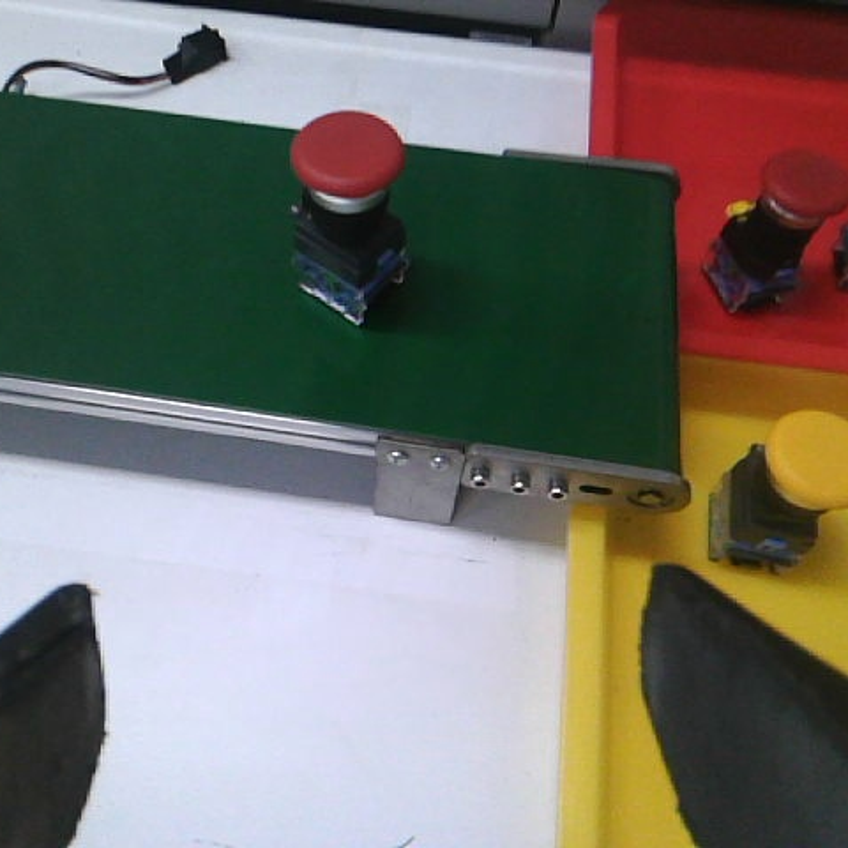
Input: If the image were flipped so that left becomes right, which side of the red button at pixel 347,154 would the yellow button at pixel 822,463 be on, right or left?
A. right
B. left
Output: B
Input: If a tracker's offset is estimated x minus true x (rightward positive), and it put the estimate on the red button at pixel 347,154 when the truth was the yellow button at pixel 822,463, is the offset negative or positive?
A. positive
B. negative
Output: B
